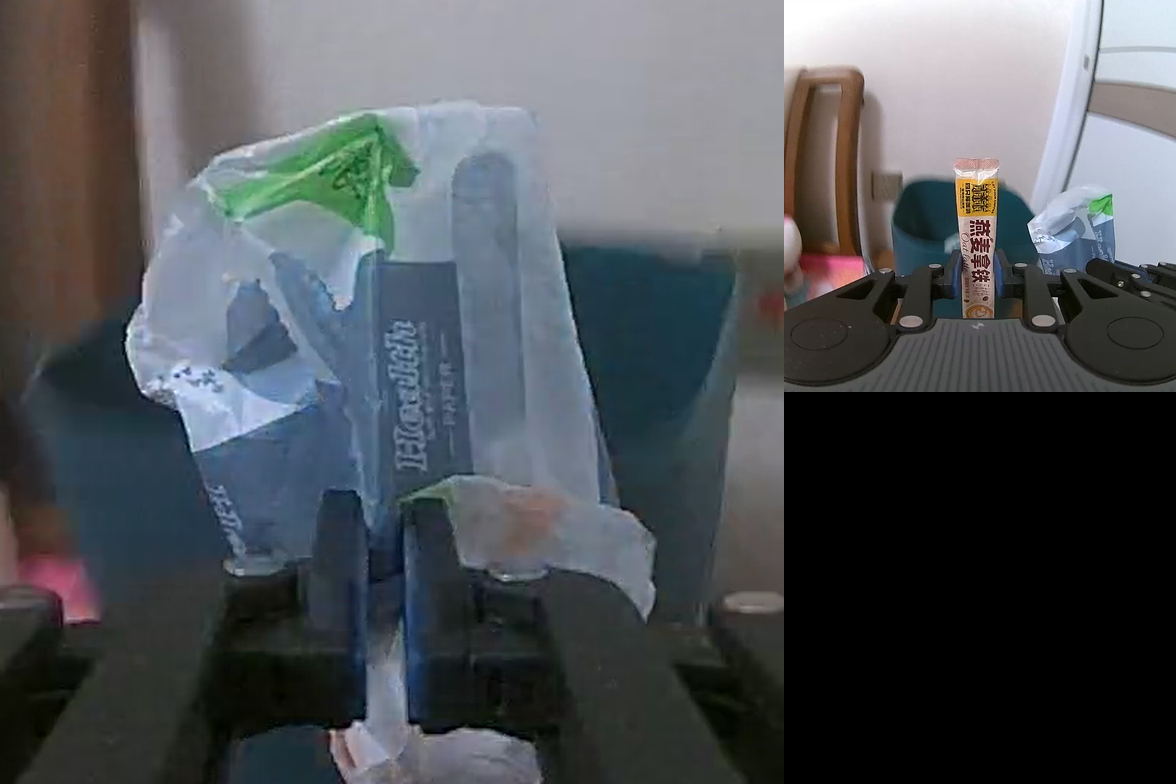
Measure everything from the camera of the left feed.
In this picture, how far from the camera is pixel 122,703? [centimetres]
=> 8 cm or so.
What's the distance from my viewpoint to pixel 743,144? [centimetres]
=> Depth: 57 cm.
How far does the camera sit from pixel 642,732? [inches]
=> Roughly 3 in.
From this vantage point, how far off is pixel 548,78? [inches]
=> Close to 23 in.
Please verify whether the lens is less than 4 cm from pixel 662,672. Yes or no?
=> No
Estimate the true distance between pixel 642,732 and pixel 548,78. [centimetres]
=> About 56 cm.
